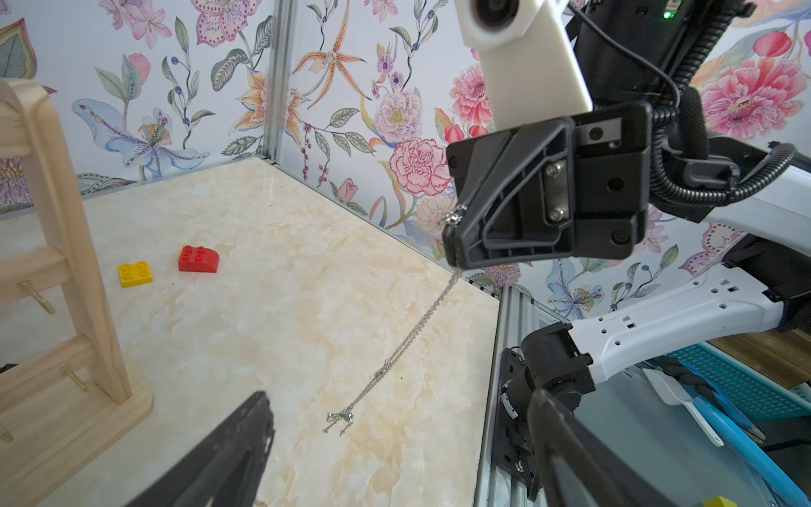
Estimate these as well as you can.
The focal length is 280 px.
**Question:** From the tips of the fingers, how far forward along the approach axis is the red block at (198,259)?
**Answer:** Close to 30.9 centimeters.

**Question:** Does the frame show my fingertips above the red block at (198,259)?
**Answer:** No.

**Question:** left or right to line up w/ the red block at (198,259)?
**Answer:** Left for the red block at (198,259).

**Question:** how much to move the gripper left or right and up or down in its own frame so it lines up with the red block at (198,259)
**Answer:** You'd move 30.3 centimeters to the left and 12.0 centimeters down.

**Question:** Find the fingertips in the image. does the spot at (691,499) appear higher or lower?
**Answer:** The spot at (691,499) is lower in the image.

